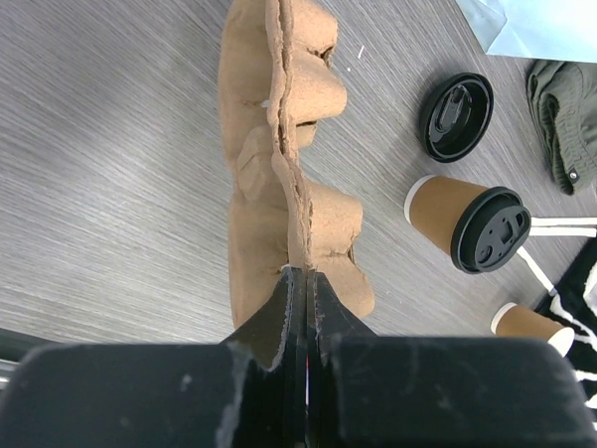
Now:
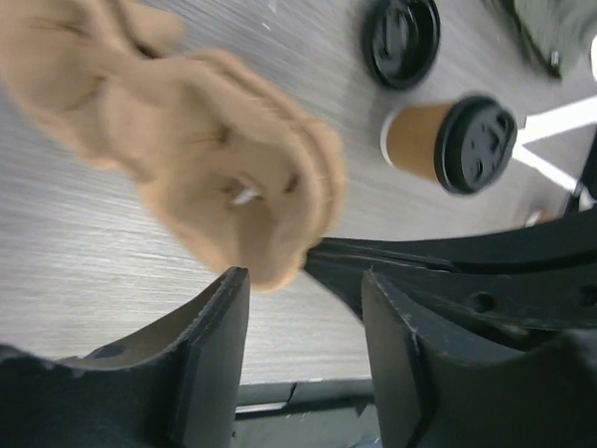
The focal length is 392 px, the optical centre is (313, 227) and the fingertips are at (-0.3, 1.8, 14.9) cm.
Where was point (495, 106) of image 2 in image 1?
[518, 204]
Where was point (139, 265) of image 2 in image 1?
[163, 243]
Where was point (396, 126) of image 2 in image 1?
[424, 189]
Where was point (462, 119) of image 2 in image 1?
[488, 207]
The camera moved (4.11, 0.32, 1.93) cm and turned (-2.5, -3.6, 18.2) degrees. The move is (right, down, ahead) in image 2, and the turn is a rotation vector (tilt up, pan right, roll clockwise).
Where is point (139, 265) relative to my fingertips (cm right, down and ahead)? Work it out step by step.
Match in image 1: (163, 243)
Lens distortion: small
Without the rotation = (163, 243) rotated by (2.5, 3.6, -18.2) degrees = (200, 267)
Parallax in x = 200 - 139 = 61 px
Pixels from centre = 200 - 313 = -113 px
Depth = (focal length * move right - pixels from centre * move ahead) / parallax = (392 * 4.11 - (-113) * 1.93) / 61 = (1611.12 - (-218.09)) / 61 = 1829.21 / 61 = 30.0 cm
Right of the camera ~ -13.5 cm
Down from the camera ~ 2.9 cm
From the fingertips = (right, down, depth) - fingertips = (-13.5, 2.9, 30.0) - (-0.3, 1.8, 14.9) = (-13.2, 1.1, 15.1) cm
Is that point where the fingertips would close? no
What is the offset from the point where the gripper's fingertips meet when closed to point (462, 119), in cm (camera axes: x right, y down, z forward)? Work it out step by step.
Match in image 1: (488, 207)
Lens distortion: small
Without the rotation = (488, 207) rotated by (2.5, 3.6, -18.2) degrees = (501, 130)
Parallax in x = 501 - 462 = 39 px
Pixels from centre = 501 - 313 = 188 px
Depth = (focal length * move right - pixels from centre * move ahead) / parallax = (392 * 4.11 - 188 * 1.93) / 39 = (1611.12 - 362.84) / 39 = 1248.28 / 39 = 32.0 cm
Right of the camera = (x - centre x) * depth / focal length = (462 - 313) * 32.0 / 392 = 12.2 cm
Down from the camera = (y - centre y) * depth / focal length = (119 - 227) * 32.0 / 392 = -8.8 cm
From the fingertips = (right, down, depth) - fingertips = (12.2, -8.8, 32.0) - (-0.3, 1.8, 14.9) = (12.5, -10.6, 17.1) cm
Is that point where the fingertips would close? no
